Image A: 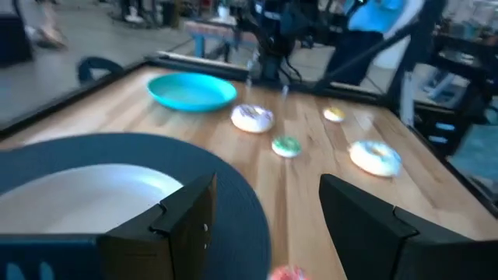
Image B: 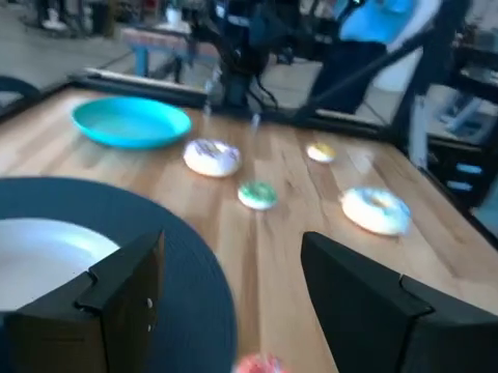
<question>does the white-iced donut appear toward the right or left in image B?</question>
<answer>right</answer>
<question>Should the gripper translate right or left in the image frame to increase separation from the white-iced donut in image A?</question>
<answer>left</answer>
